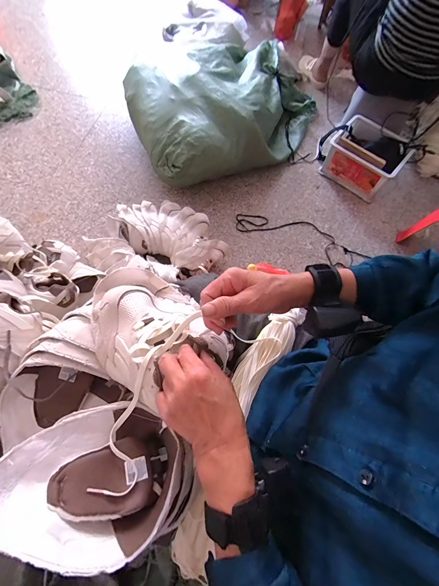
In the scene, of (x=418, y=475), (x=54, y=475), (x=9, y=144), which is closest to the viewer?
(x=418, y=475)

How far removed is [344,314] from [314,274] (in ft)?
0.20

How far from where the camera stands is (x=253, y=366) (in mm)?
465

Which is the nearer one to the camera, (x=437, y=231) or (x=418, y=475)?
(x=418, y=475)

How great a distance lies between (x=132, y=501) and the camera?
1.018 ft

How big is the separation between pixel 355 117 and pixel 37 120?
4.762 ft

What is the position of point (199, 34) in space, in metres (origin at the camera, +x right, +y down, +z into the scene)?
(-0.104, -1.363, 1.382)

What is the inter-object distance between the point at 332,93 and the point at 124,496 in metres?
2.13

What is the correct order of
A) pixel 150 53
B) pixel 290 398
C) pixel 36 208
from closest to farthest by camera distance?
pixel 290 398 < pixel 36 208 < pixel 150 53

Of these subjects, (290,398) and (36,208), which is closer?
(290,398)

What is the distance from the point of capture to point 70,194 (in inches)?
43.43

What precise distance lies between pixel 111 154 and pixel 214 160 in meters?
0.54

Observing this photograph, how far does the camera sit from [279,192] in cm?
115.7

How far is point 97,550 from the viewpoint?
26.6 centimetres

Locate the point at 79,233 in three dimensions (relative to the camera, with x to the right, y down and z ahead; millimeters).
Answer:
(-551, -235, 1032)

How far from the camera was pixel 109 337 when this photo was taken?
0.37 metres

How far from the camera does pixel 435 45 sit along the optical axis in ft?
2.90

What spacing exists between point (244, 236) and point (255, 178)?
0.916 feet

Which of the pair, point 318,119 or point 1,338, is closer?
point 1,338

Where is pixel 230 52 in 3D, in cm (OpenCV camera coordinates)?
(5.3, -113.8, 124.0)

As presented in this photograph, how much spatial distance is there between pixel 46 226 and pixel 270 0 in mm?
2171

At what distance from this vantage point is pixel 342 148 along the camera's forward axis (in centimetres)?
106.3

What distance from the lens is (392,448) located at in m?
0.21
